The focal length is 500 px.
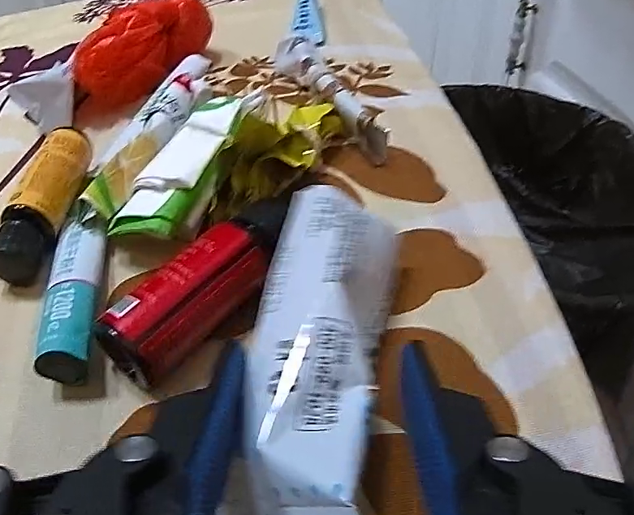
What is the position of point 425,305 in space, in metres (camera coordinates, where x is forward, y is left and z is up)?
(0.155, -0.034, -0.015)

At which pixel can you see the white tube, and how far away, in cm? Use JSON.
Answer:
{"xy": [316, 333], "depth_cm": 11.2}

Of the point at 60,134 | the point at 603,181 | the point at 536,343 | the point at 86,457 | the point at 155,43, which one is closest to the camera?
the point at 86,457

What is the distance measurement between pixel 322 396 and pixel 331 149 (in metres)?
0.135

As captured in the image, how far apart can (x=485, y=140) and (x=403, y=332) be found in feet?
1.177

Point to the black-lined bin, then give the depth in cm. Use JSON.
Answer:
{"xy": [592, 187], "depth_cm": 43.0}

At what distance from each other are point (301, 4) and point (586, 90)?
420 millimetres

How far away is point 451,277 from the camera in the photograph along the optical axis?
0.162 meters

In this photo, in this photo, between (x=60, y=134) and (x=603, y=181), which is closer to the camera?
(x=60, y=134)

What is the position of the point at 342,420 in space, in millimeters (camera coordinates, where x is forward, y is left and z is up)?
(100, -5, -34)

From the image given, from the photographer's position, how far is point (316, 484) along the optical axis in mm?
92

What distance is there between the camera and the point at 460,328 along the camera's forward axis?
148 mm

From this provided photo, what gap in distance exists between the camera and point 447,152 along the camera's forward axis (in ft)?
0.698

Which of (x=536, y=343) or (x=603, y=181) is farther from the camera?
(x=603, y=181)

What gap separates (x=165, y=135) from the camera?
0.187m

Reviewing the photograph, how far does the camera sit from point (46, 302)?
0.451 feet

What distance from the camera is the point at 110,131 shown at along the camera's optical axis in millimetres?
229

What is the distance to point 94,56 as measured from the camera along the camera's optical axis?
0.711ft

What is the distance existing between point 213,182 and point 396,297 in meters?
0.072
